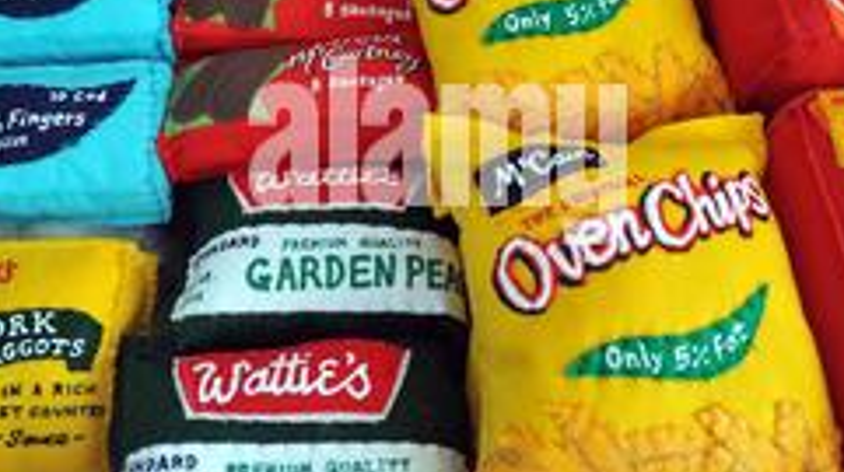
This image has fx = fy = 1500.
Quick one: depth of the surface at column 716, row 466? 827 mm
Between the yellow felt oven chips bag located at column 635, row 358 and the blue label located at column 29, row 120, what's the distance? 438 mm
Any idea how far the surface at column 579, row 215 is from the red logo located at column 295, row 382? 198 mm
depth of the yellow felt oven chips bag located at column 635, row 358 845 mm
how far apart the surface at column 267, row 71 and the surface at column 716, row 466 406 mm
Could you estimate how far the red logo located at column 295, row 382 is from the camera? 904 mm
How far is the blue label located at column 29, row 120 from where the picture was taken? 1002 mm
